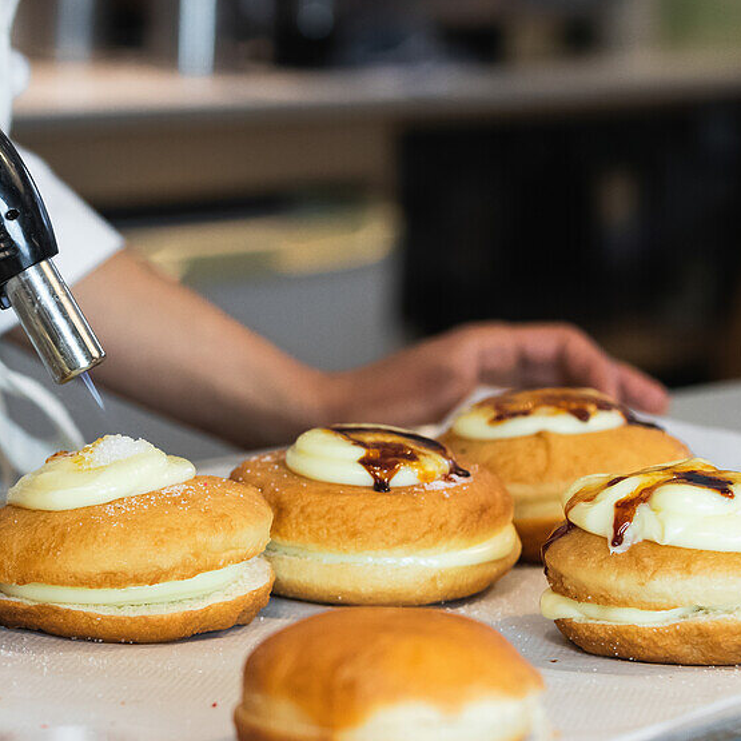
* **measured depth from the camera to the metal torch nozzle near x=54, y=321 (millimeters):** 748
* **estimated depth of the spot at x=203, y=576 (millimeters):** 758
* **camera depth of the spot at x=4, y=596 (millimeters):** 763
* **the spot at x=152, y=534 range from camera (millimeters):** 753
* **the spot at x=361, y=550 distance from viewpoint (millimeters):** 793
